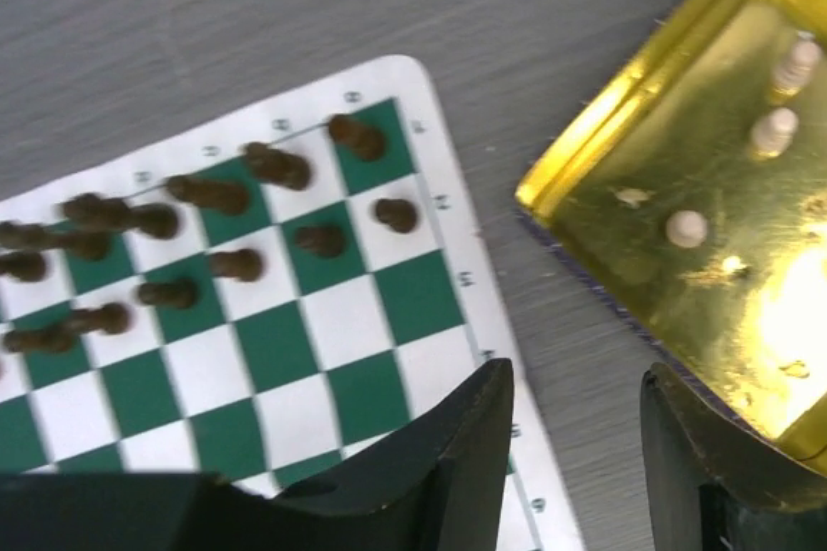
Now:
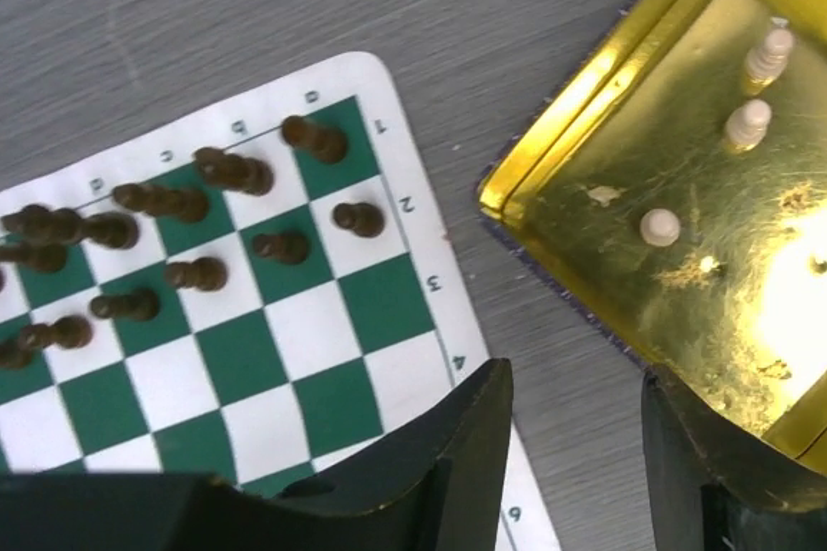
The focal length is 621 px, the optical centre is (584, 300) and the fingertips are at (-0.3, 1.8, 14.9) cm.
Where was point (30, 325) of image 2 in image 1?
[73, 311]
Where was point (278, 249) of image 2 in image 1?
[316, 243]
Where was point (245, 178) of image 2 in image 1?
[287, 173]
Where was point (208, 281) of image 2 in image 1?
[247, 272]
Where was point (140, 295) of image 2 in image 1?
[181, 284]
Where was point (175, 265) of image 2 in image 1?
[216, 256]
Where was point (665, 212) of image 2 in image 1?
[694, 214]
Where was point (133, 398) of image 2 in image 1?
[168, 384]
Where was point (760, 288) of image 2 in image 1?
[781, 290]
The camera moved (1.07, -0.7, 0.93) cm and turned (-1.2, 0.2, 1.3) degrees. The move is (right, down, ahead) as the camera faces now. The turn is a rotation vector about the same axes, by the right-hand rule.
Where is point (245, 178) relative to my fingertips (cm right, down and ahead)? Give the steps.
Same point in image 1: (287, 173)
Lens distortion: small
With the camera's turn undone = (287, 173) rotated by (1.2, -0.2, -1.3) degrees = (280, 166)
Disparity in x = 280 - 245 = 35 px
Pixels from centre = 280 - 584 = -304 px
Depth = (focal length · move right - pixels from centre · move ahead) / disparity = (621 · 1.07 - (-304) · 0.93) / 35 = (664.47 - (-282.72)) / 35 = 947.19 / 35 = 27.1 cm
Right of the camera ≈ -15.0 cm
Down from the camera ≈ -5.4 cm
From the fingertips = (right, down, depth) - fingertips = (-15.0, -5.4, 27.1) - (-0.3, 1.8, 14.9) = (-14.7, -7.2, 12.2) cm
Between the fingers? no
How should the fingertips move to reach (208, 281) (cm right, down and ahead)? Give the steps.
Same point in image 1: (247, 272)
Lens distortion: small
With the camera's turn undone = (247, 272) rotated by (1.2, -0.2, -1.3) degrees = (243, 267)
Disparity in x = 243 - 208 = 35 px
Pixels from centre = 243 - 584 = -341 px
Depth = (focal length · move right - pixels from centre · move ahead) / disparity = (621 · 1.07 - (-341) · 0.93) / 35 = (664.47 - (-317.13)) / 35 = 981.6 / 35 = 28.0 cm
Right of the camera ≈ -17.2 cm
Down from the camera ≈ -0.9 cm
From the fingertips = (right, down, depth) - fingertips = (-17.2, -0.9, 28.0) - (-0.3, 1.8, 14.9) = (-16.9, -2.7, 13.1) cm
Between the fingers? no
